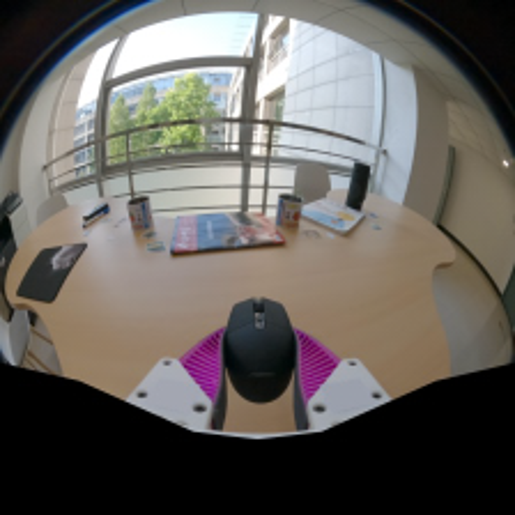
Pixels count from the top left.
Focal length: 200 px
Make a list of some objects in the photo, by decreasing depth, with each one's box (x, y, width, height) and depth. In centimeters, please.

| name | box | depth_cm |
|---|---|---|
| white chair | [294, 163, 37, 39] | 147.8 |
| black cylindrical speaker | [345, 163, 25, 49] | 73.4 |
| white magazine | [301, 198, 65, 37] | 69.8 |

